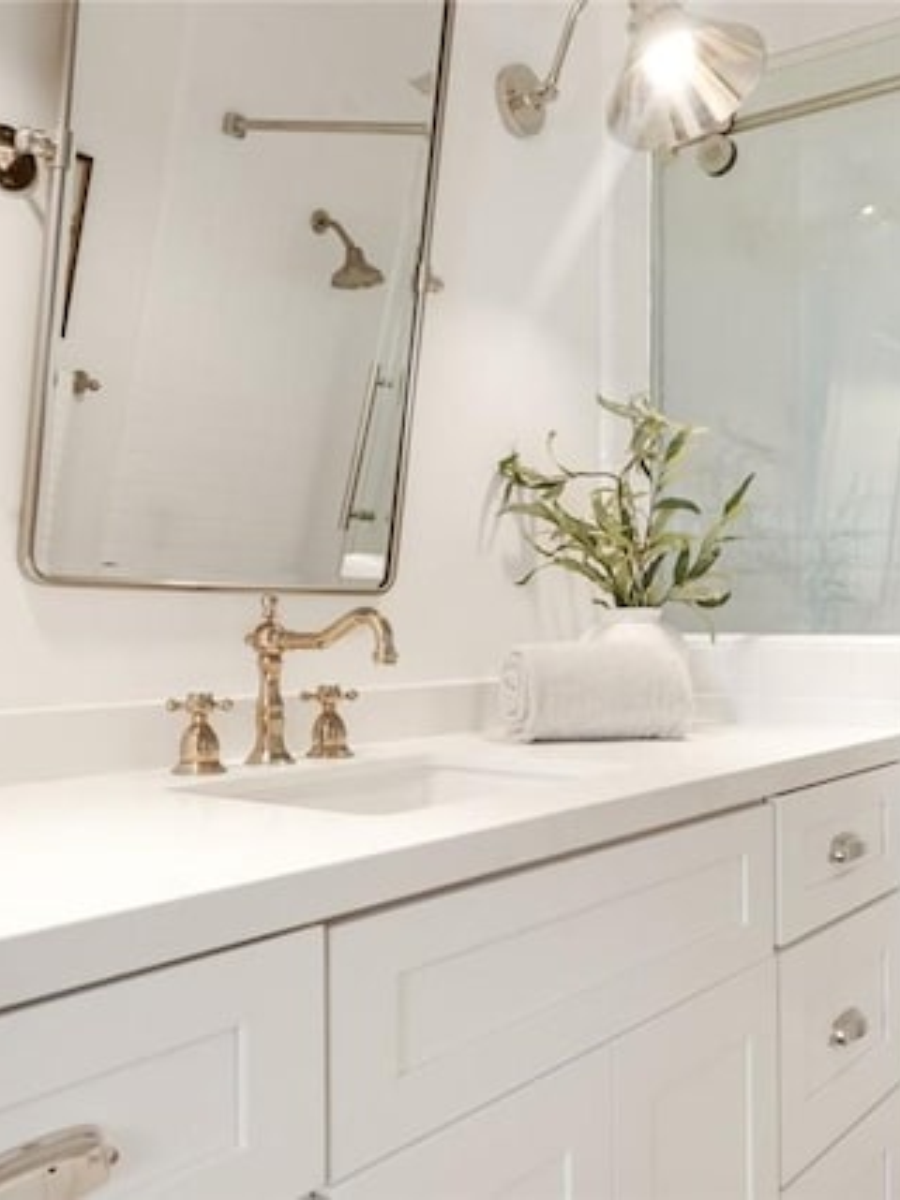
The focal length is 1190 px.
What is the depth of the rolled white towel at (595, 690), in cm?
154.0
